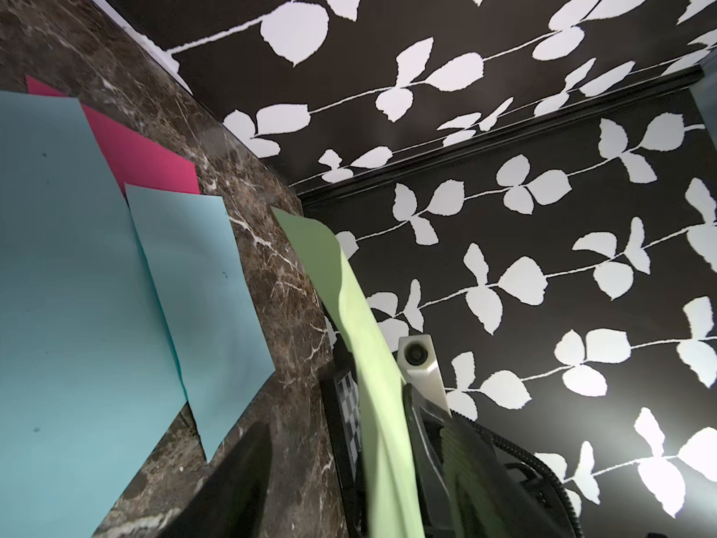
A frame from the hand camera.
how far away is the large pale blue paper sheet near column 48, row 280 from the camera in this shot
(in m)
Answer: About 0.160 meters
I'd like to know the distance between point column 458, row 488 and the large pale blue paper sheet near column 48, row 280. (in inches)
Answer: About 8.5 inches
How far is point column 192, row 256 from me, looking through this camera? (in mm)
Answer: About 283 millimeters
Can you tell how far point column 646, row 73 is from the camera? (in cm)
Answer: About 65.7 centimeters
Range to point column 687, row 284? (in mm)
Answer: About 670 millimeters
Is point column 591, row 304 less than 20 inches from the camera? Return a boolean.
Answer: False
